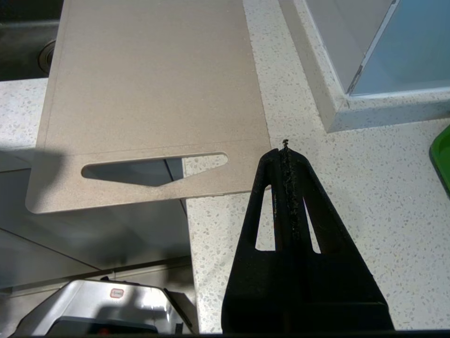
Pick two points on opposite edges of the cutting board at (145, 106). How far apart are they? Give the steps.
Actual span: about 25.4 cm
Endpoints: (43, 106), (262, 106)
Span in pixels = 262 - 43 = 219 px
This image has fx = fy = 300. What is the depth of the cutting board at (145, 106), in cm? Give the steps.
Depth = focal length * actual span / span in pixels = 300 * 25.4 / 219 = 34.8 cm
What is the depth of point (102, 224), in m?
0.609
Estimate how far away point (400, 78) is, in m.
0.319
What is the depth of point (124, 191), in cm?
30.6
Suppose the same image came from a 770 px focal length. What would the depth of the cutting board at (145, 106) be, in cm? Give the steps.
Depth = focal length * actual span / span in pixels = 770 * 25.4 / 219 = 89.3 cm
